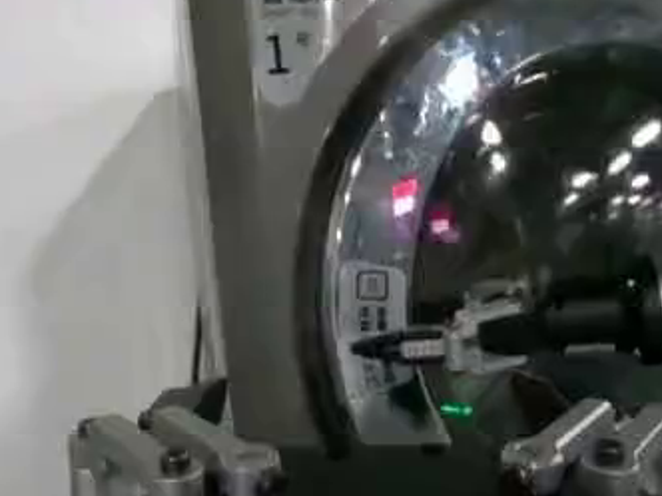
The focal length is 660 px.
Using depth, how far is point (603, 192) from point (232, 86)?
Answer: 34.1 cm
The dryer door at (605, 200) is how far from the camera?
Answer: 58.9 cm
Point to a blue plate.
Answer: no blue plate in view
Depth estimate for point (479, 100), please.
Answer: 53.6 cm
